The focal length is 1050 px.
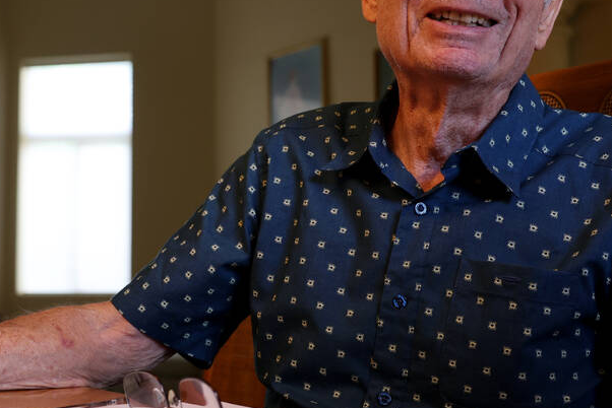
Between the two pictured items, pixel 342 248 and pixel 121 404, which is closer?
pixel 121 404

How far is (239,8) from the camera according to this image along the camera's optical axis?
694cm

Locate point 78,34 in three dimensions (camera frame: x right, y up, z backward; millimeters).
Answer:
(-1678, 1258, -7602)

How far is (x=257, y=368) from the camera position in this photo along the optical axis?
135cm

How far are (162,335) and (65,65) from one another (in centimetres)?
669

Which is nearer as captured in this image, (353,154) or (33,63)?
(353,154)

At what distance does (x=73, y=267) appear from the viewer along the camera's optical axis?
7657 millimetres

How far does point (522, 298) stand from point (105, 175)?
6688 millimetres

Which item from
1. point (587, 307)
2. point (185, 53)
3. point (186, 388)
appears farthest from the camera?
point (185, 53)

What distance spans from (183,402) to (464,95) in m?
0.59

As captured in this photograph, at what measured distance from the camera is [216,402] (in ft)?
2.85

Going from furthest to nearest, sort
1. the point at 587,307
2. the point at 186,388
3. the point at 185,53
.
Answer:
1. the point at 185,53
2. the point at 587,307
3. the point at 186,388

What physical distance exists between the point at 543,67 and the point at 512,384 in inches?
163

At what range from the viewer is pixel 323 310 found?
1.24 m

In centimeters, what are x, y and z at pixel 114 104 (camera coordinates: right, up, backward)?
(-141, 74, -761)

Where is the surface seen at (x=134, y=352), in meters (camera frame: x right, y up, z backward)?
(-0.22, -0.19, -1.32)

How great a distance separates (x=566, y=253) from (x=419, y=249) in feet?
0.52

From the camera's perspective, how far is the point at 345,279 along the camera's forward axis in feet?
4.12

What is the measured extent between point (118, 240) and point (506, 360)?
6591 mm

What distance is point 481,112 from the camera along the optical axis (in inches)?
51.7

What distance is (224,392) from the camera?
1.57 meters

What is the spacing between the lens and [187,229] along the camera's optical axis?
1388mm

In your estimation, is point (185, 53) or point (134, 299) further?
point (185, 53)
